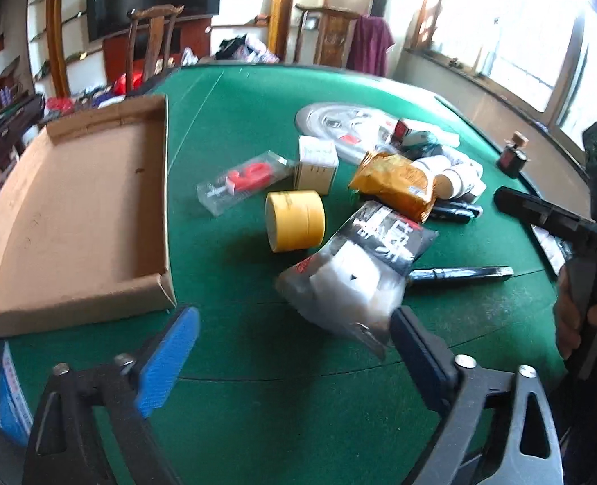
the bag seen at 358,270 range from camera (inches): 4.8
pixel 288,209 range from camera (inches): 6.1
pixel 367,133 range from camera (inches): 13.2
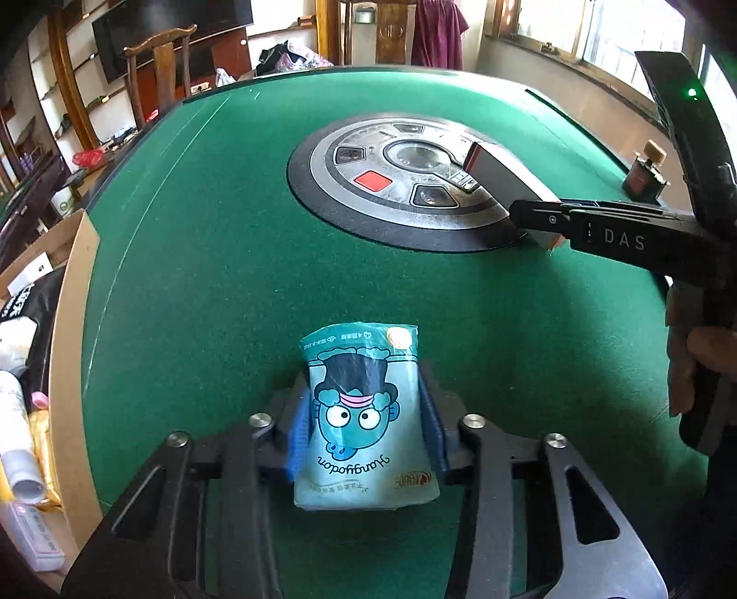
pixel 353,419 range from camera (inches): 3.6
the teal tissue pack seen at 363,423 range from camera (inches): 3.6
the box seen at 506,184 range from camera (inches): 6.5
